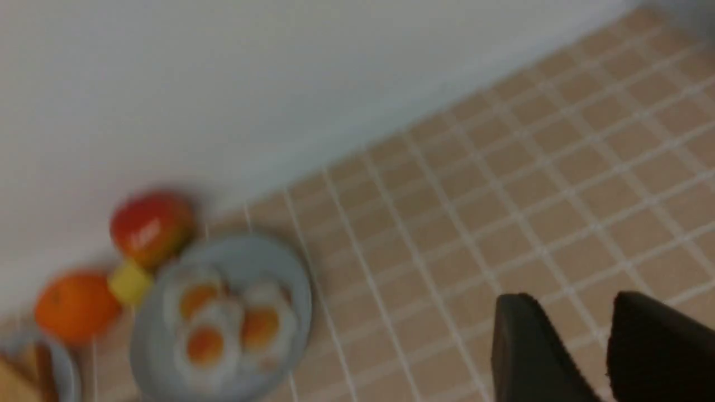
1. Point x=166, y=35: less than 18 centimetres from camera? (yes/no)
No
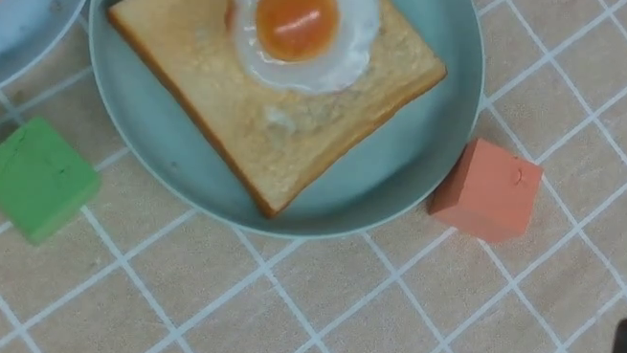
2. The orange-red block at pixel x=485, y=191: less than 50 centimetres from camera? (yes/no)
Yes
